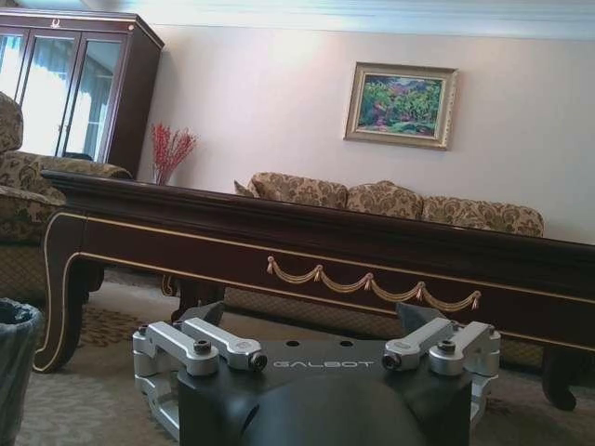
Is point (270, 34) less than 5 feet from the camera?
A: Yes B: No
B: No
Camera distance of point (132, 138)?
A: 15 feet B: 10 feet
B: 10 feet
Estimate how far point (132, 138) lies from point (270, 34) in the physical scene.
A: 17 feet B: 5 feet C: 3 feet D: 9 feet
B: 5 feet
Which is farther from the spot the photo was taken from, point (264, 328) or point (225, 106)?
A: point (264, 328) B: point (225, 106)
B: point (225, 106)
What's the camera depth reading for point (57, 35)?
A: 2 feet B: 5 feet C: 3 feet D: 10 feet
D: 10 feet
